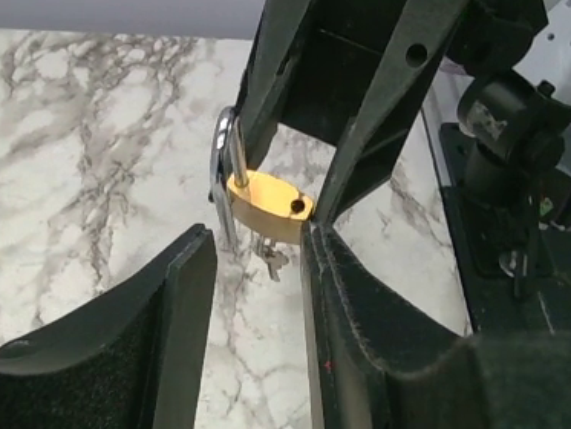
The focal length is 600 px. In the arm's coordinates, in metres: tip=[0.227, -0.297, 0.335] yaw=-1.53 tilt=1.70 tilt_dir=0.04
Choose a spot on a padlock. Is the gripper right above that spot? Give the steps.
Padlock: at (261, 199)
Where the gripper would land: below the picture
Offset right in the picture ≈ 0.000 m
Offset up in the picture ≈ 0.042 m
Picture right, in the arm's axes = (cos(yaw), sin(yaw)) = (cos(-1.53), sin(-1.53)) = (0.041, -0.999)
Picture up, in the arm's axes = (-sin(yaw), cos(yaw)) = (0.999, 0.041)
Move = offset right * picture right + offset up * picture up = 0.000 * (0.041, -0.999) + 0.042 * (0.999, 0.041) = (0.042, 0.002) m
New position = tip + move = (0.227, -0.297) + (0.042, 0.002) = (0.269, -0.295) m
Distance to move = sqrt(0.042^2 + 0.002^2) = 0.042 m
Lined up (within 0.02 m)? 0.042 >= 0.02, so no
